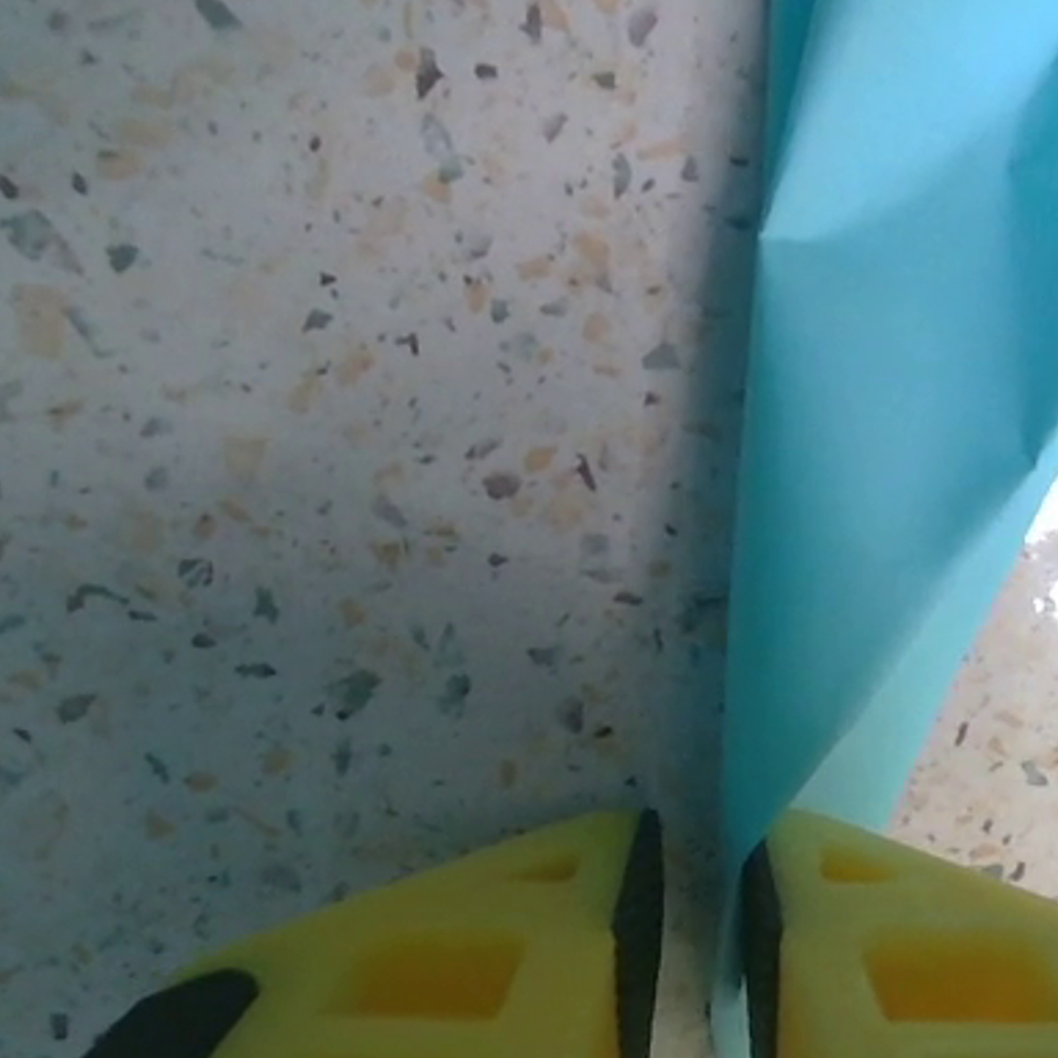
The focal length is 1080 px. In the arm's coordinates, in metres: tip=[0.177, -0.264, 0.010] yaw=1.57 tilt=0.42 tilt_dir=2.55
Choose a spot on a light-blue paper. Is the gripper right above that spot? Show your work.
Light-blue paper: at (1042, 17)
Spot straight below the gripper: (693, 854)
Error right in the picture ~ 0.028 m
Error up in the picture ~ 0.071 m
Picture right, in the arm's axes = (cos(yaw), sin(yaw)) = (cos(1.57), sin(1.57)) = (0.001, 1.000)
Picture up, in the arm's axes = (-sin(yaw), cos(yaw)) = (-1.000, 0.001)
Move = error right * picture right + error up * picture up = 0.028 * (0.001, 1.000) + 0.071 * (-1.000, 0.001) = (-0.071, 0.028) m
Target = tip + move = (0.177, -0.264) + (-0.071, 0.028) = (0.106, -0.236) m
Distance to move = sqrt((-0.071)**2 + 0.028**2) = 0.076 m
Lined up (within 0.02 m)? 0.076 >= 0.02, so no
